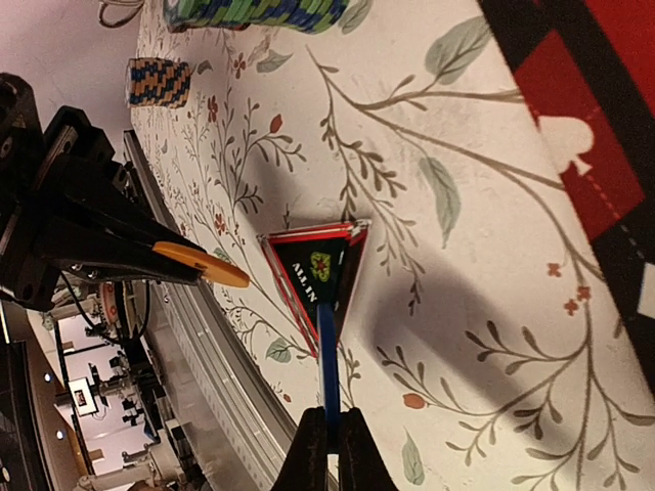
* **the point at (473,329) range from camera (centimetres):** 9.5
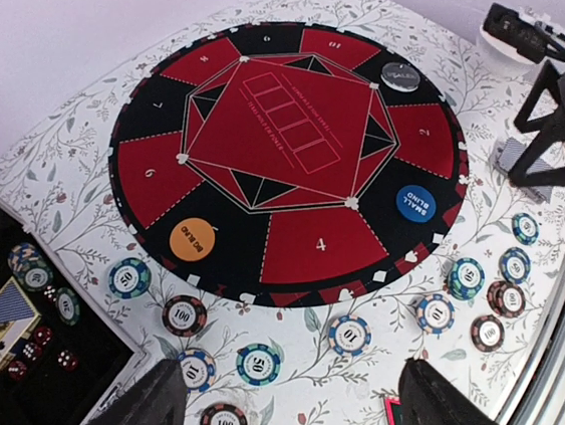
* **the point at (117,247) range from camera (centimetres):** 34.7
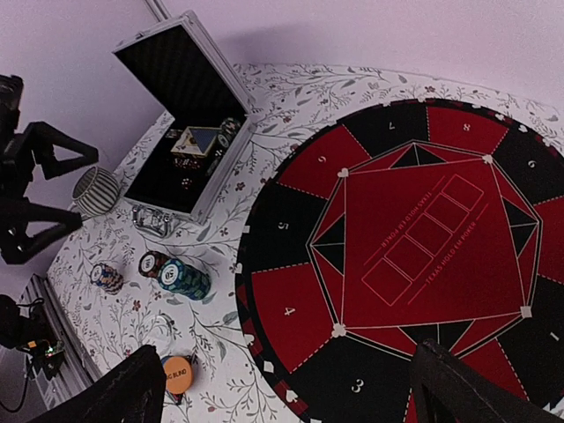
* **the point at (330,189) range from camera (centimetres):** 39.7
